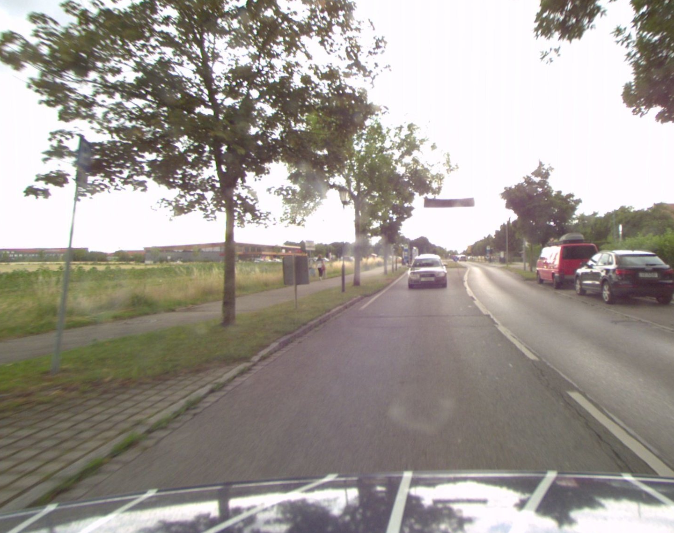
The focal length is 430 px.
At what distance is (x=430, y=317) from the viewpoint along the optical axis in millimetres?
10776

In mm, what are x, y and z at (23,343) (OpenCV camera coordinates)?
(-5973, 1486, 9511)

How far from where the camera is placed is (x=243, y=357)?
7.01m

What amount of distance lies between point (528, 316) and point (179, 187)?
878cm

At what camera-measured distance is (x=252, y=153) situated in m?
8.23

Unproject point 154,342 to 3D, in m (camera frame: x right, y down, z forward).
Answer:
(-3.13, 1.34, 8.22)

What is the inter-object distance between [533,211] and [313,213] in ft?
39.1

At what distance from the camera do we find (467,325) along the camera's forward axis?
935 cm

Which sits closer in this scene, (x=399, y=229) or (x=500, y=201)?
(x=500, y=201)

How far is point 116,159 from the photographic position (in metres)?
7.87

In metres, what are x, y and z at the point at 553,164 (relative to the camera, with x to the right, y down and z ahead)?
(12.83, -6.01, 23.29)

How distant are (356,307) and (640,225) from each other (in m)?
28.9

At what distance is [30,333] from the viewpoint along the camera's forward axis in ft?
33.2

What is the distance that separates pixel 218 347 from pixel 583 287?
11692 mm

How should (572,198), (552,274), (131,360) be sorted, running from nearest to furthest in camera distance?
(131,360) < (552,274) < (572,198)

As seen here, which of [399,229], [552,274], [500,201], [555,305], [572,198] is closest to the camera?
[555,305]

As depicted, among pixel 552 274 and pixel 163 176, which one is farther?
pixel 552 274

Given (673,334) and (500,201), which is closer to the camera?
(673,334)

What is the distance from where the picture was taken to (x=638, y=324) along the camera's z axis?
8.79 m

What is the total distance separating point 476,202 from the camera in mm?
34544

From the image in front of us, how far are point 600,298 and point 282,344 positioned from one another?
11862mm

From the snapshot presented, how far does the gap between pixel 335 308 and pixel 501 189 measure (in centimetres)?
1604

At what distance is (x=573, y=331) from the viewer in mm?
8286
